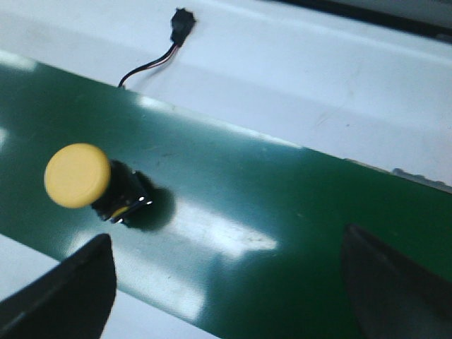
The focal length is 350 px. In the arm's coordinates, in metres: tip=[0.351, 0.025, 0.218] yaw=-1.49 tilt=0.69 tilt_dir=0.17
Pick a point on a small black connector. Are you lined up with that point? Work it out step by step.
Small black connector: at (182, 21)
Going straight down, the gripper lands at: (247, 267)
Gap right in the image ≈ -0.060 m
Gap up in the image ≈ 0.254 m
Image right, in the arm's axes = (cos(yaw), sin(yaw)) = (cos(-1.49), sin(-1.49)) = (0.081, -0.997)
Image up, in the arm's axes = (-sin(yaw), cos(yaw)) = (0.997, 0.081)
Move = gap right × image right + gap up × image up = -0.060 × (0.081, -0.997) + 0.254 × (0.997, 0.081) = (0.248, 0.080) m
New position = tip + move = (0.351, 0.025) + (0.248, 0.080) = (0.599, 0.105) m
Length of the move = √(0.248² + 0.080²) = 0.261 m
Lined up (within 0.02 m)? 0.261 ≥ 0.02, so no
